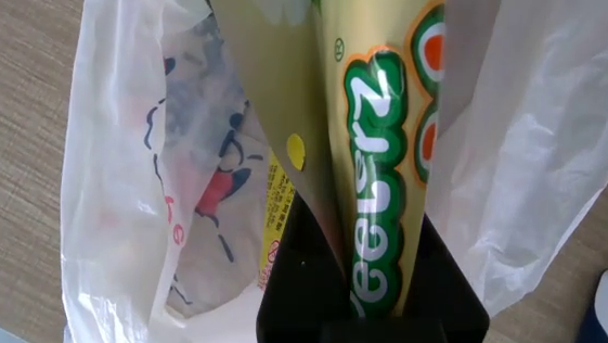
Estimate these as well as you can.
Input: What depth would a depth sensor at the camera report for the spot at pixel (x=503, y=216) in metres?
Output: 0.144
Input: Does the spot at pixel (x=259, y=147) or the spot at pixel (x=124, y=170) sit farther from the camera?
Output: spot at pixel (x=259, y=147)
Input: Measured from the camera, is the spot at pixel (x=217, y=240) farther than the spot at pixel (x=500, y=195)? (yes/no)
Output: Yes.
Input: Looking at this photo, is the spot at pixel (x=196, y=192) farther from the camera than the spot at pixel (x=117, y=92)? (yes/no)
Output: Yes.
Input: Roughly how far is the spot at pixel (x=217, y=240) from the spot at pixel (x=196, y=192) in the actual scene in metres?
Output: 0.030
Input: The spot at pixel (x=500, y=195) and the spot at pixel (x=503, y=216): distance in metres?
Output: 0.009
